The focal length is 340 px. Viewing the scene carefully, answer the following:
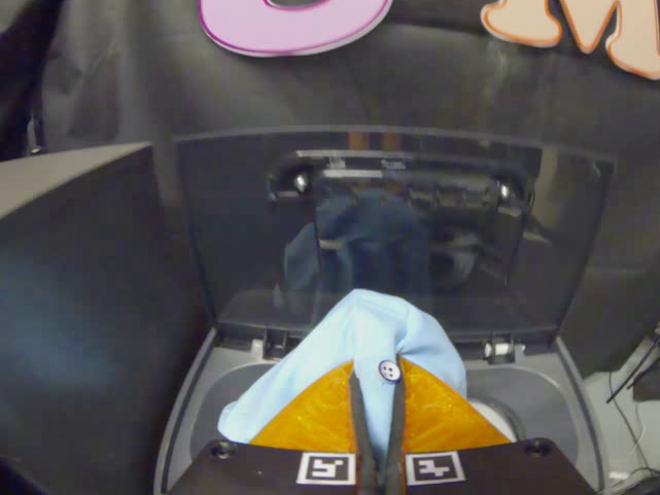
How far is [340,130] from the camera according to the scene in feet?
0.712

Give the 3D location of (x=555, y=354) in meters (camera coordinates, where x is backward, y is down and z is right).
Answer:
(-0.272, 0.132, 0.223)

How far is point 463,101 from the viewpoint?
351 millimetres

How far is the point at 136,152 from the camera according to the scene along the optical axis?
0.227 m

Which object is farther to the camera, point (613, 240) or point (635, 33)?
point (613, 240)

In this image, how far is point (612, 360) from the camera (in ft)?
1.934

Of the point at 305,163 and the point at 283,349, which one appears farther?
the point at 283,349

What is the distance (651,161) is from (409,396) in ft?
1.807

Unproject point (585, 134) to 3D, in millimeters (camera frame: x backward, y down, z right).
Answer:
(-335, -175, 338)

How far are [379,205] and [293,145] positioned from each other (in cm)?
8.0

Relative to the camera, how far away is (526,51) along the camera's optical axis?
0.293 m

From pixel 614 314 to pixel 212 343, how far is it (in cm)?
72.1

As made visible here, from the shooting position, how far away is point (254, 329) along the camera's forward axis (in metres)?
0.320

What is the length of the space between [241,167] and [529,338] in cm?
32.2

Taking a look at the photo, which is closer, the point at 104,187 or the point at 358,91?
the point at 104,187

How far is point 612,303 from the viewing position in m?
0.486

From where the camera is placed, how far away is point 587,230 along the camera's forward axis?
0.734 feet
